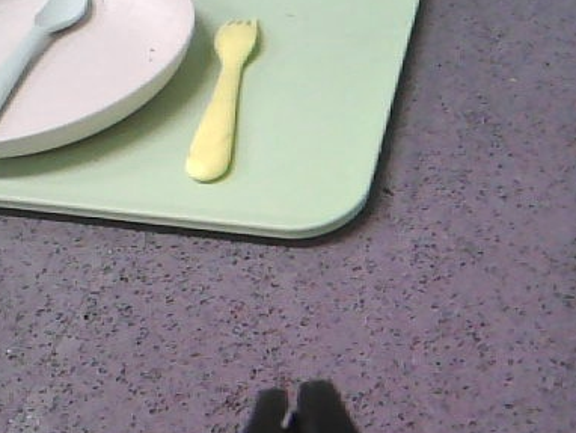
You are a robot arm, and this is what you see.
### Pick the nearer of the spot at pixel x=220, y=168 and the spot at pixel x=273, y=359. Use a full sentence.
Of the spot at pixel x=220, y=168 and the spot at pixel x=273, y=359, the camera is closer to the spot at pixel x=273, y=359.

### From the camera's point of view, is the spot at pixel x=361, y=314 or the spot at pixel x=474, y=144 farther away? Use a full sentence.
Of the two, the spot at pixel x=474, y=144 and the spot at pixel x=361, y=314, the farther is the spot at pixel x=474, y=144.

### Based on this photo, what's the distance between the spot at pixel x=112, y=415 and the spot at pixel x=474, y=144? Use a full sentence.
As the crow flies, the spot at pixel x=112, y=415 to the spot at pixel x=474, y=144 is 22.0 centimeters.

### Can you tell if the spot at pixel x=58, y=132 is closer to the camera than the spot at pixel x=112, y=415? Reply YES or NO.
NO.

